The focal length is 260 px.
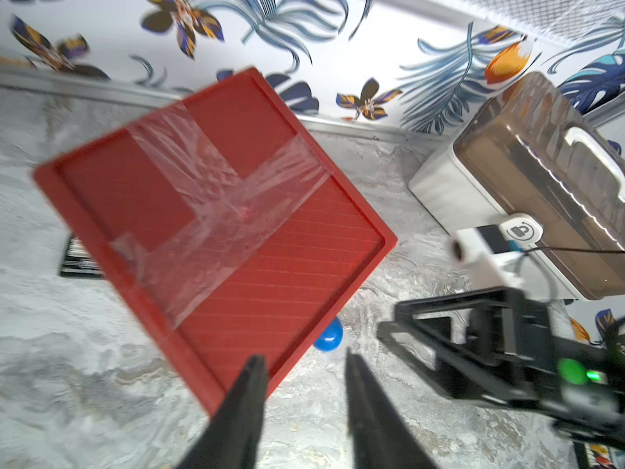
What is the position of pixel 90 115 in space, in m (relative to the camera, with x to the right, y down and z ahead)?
(-0.335, -0.168, 0.380)

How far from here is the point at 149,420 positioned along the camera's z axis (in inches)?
12.62

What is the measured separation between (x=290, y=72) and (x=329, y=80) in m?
0.073

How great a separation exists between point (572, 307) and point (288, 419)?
70.6cm

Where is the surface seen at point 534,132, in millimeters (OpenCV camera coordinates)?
(326, -141, 384)

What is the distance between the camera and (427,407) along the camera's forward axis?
1.449ft

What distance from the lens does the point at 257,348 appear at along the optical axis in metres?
0.193

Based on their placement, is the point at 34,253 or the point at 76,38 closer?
the point at 34,253

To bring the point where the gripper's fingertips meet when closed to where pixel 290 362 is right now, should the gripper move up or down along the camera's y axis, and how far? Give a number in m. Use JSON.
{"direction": "down", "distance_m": 0.041}

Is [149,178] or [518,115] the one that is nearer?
[149,178]

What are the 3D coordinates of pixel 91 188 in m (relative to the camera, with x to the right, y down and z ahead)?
(-0.163, -0.032, 0.189)

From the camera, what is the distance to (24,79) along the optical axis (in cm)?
36.2

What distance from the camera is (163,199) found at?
0.661ft

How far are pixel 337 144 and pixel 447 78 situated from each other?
0.233 m

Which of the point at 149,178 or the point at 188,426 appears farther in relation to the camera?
the point at 188,426

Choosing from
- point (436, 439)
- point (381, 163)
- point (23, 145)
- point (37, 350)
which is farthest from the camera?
point (381, 163)

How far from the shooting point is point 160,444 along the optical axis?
319mm

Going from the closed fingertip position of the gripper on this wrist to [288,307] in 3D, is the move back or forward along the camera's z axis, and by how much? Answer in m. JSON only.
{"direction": "forward", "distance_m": 0.109}

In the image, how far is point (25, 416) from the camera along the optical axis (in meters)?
0.286

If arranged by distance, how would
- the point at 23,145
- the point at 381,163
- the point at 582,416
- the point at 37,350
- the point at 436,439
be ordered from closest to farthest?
the point at 582,416 → the point at 37,350 → the point at 23,145 → the point at 436,439 → the point at 381,163

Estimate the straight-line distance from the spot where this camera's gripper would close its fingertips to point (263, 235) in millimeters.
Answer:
133

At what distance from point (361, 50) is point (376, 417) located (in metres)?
0.483

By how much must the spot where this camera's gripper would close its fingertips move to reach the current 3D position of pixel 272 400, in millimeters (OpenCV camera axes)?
(-53, 166, 272)

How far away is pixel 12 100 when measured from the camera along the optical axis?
13.80 inches

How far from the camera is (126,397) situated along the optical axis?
31.8 cm

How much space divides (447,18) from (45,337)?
2.195ft

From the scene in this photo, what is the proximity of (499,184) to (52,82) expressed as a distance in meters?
0.699
